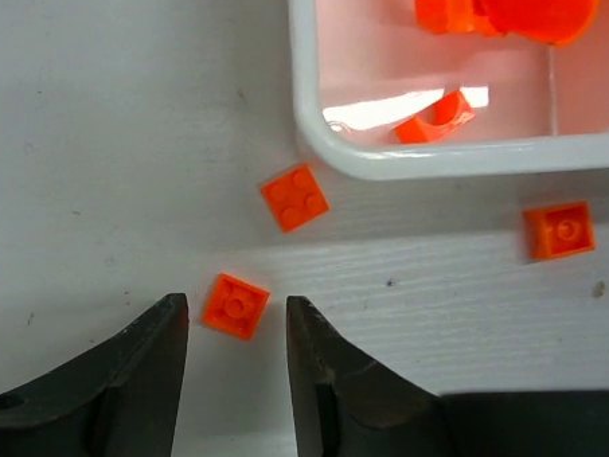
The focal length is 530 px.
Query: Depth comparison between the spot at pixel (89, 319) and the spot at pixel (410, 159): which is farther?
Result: The spot at pixel (89, 319).
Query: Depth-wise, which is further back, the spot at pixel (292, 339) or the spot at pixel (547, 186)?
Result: The spot at pixel (547, 186).
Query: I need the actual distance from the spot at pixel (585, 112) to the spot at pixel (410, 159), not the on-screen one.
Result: 8.1 cm.
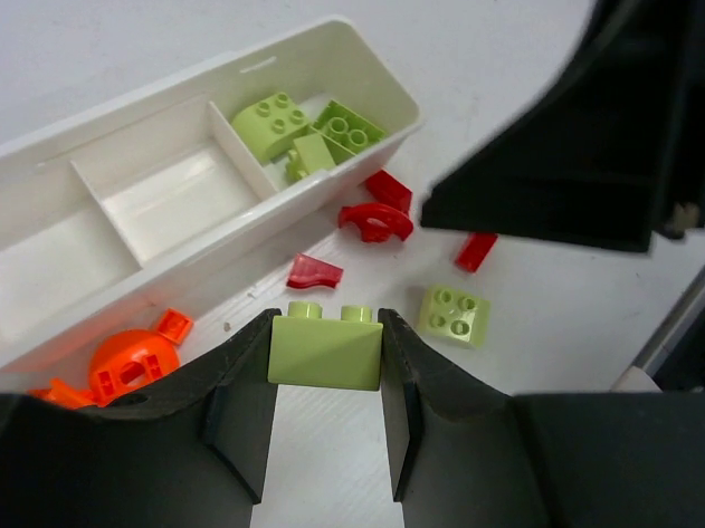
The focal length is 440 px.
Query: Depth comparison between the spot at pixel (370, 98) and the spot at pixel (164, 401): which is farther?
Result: The spot at pixel (370, 98).
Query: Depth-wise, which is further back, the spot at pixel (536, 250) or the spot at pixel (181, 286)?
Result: The spot at pixel (536, 250).
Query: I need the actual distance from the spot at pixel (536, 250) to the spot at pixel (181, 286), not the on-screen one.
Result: 25.9 cm.
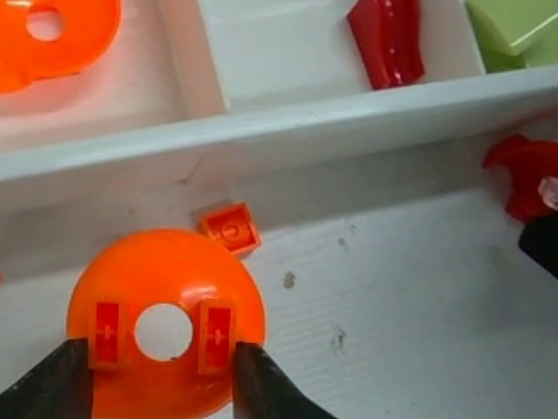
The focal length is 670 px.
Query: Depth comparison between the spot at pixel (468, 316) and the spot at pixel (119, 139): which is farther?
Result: The spot at pixel (468, 316).
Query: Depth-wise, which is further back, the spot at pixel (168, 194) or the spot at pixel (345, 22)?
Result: The spot at pixel (345, 22).
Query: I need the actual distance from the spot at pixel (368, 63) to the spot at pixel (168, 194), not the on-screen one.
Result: 8.8 cm.
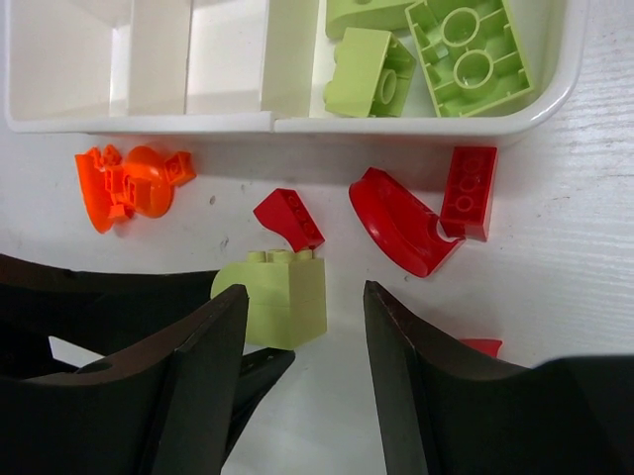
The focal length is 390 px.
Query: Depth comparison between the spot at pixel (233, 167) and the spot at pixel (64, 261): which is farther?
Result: The spot at pixel (64, 261).
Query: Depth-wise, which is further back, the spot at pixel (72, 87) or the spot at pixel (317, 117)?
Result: The spot at pixel (72, 87).
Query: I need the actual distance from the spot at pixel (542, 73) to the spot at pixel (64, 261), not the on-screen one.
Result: 35.0 cm.
